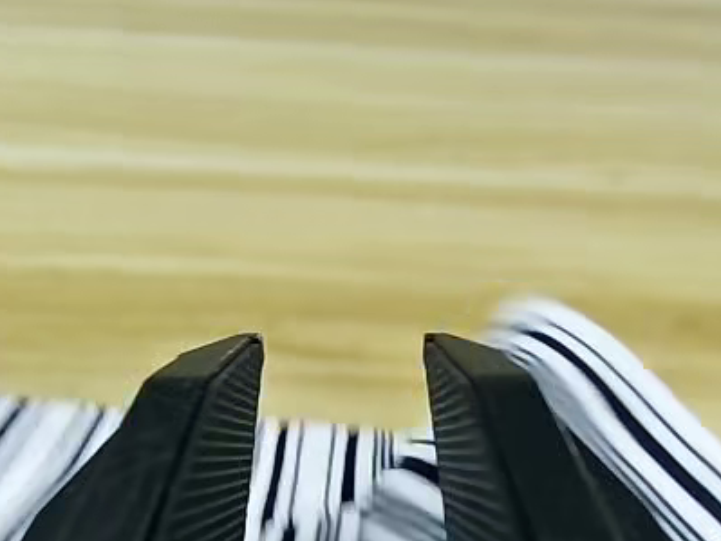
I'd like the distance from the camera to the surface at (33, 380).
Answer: Around 17.0cm.
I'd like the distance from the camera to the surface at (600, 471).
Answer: Around 6.0cm.
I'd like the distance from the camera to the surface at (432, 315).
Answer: Around 20.1cm.
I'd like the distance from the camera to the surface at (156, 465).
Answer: Around 5.9cm.
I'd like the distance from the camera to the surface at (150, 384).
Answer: Around 7.1cm.
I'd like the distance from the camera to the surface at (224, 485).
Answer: Around 7.1cm.
